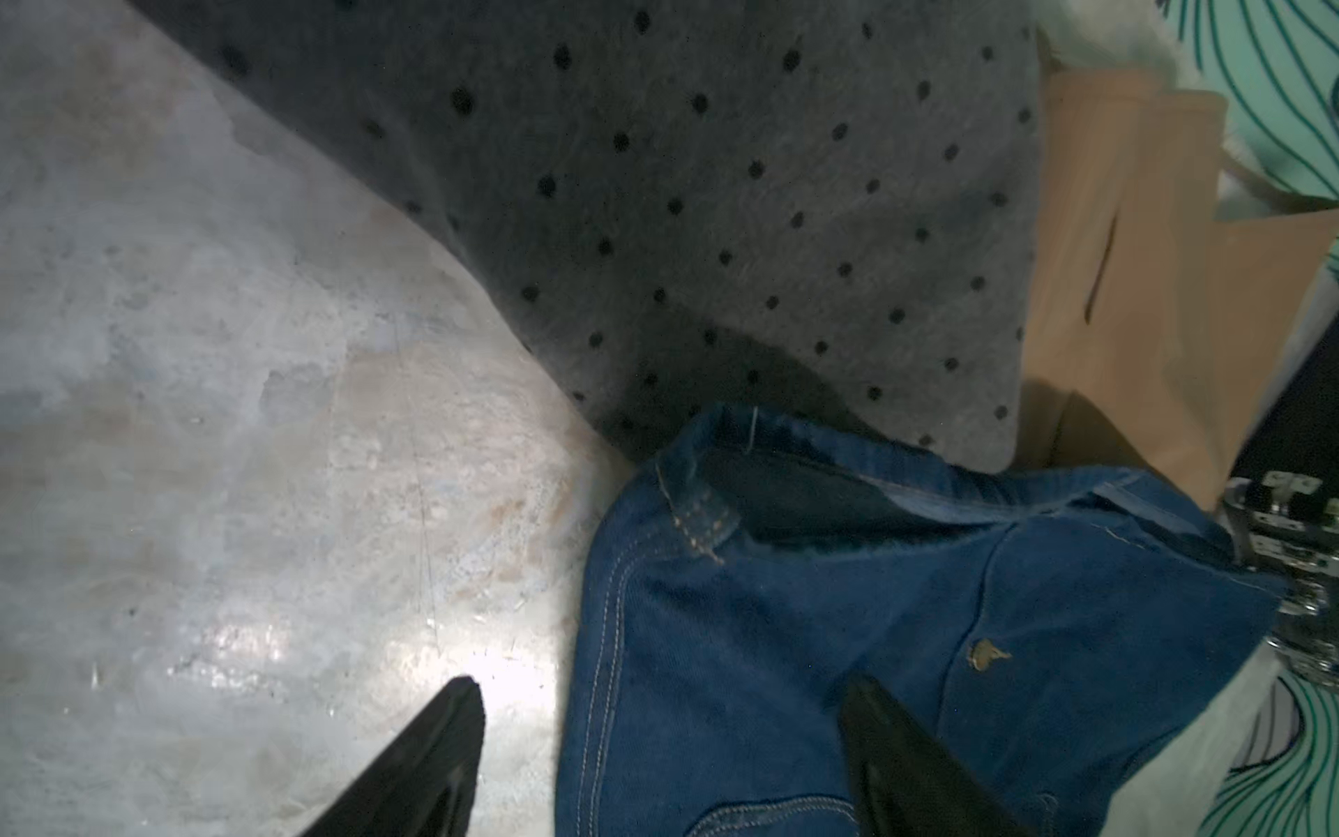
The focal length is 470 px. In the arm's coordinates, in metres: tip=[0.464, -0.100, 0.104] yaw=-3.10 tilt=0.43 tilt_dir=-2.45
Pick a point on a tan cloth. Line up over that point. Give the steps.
Tan cloth: pixel (1164, 291)
Spot straight below the gripper: (581, 509)
Error right in the picture ≈ 0.270 m
Error up in the picture ≈ 0.077 m
Picture right, in the arm's axes = (cos(yaw), sin(yaw)) = (cos(-3.10), sin(-3.10)) = (-0.999, -0.042)
Picture up, in the arm's axes = (-sin(yaw), cos(yaw)) = (0.042, -0.999)
Move = error right · picture right + error up · picture up = 0.270 · (-0.999, -0.042) + 0.077 · (0.042, -0.999) = (-0.266, -0.088) m
New position = tip + move = (0.464, -0.100) + (-0.266, -0.088) = (0.198, -0.188) m
Distance to move = √((-0.266)² + (-0.088)²) = 0.280 m
Lined up before the move (within 0.02 m)? 0.280 ≥ 0.02, so no
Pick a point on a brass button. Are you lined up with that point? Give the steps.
Brass button: pixel (983, 655)
Spot straight below the gripper: (581, 509)
Error right in the picture ≈ 0.217 m
Error up in the picture ≈ -0.106 m
Picture right, in the arm's axes = (cos(yaw), sin(yaw)) = (cos(-3.10), sin(-3.10)) = (-0.999, -0.042)
Picture up, in the arm's axes = (-sin(yaw), cos(yaw)) = (0.042, -0.999)
Move = error right · picture right + error up · picture up = 0.217 · (-0.999, -0.042) + (-0.106) · (0.042, -0.999) = (-0.221, 0.097) m
New position = tip + move = (0.464, -0.100) + (-0.221, 0.097) = (0.243, -0.003) m
Distance to move = √((-0.221)² + 0.097²) = 0.241 m
Lined up (within 0.02 m)? 0.241 ≥ 0.02, so no
